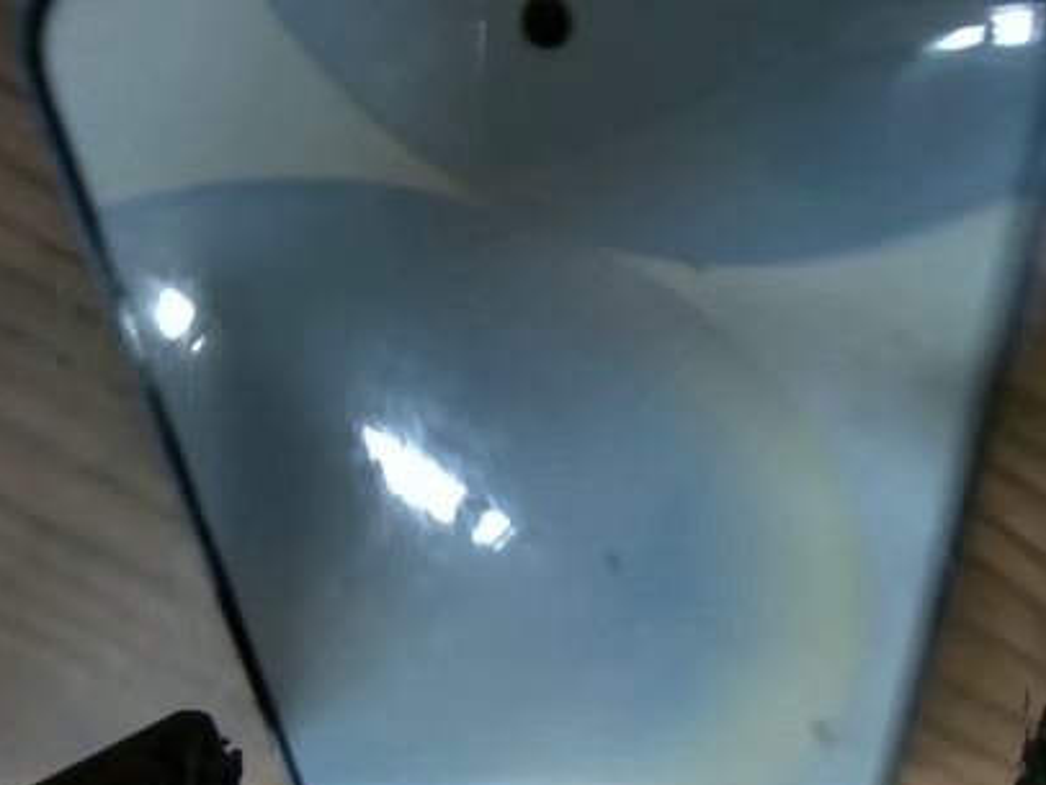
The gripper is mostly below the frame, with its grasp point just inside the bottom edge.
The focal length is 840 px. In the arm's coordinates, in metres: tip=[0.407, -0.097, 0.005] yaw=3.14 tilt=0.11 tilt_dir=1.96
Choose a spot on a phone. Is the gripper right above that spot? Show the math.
Phone: pixel (562, 266)
Going straight down, the gripper lands at: (625, 697)
Gap right in the image ≈ -0.006 m
Gap up in the image ≈ 0.054 m
Image right, in the arm's axes = (cos(yaw), sin(yaw)) = (cos(3.14), sin(3.14)) = (-1.000, 0.002)
Image up, in the arm's axes = (-sin(yaw), cos(yaw)) = (-0.002, -1.000)
Move = gap right × image right + gap up × image up = -0.006 × (-1.000, 0.002) + 0.054 × (-0.002, -1.000) = (0.006, -0.054) m
Goal = tip + move = (0.407, -0.097) + (0.006, -0.054) = (0.413, -0.151) m
Distance to move = √(0.006² + (-0.054)²) = 0.054 m
Lined up (within 0.02 m)? 0.054 ≥ 0.02, so no
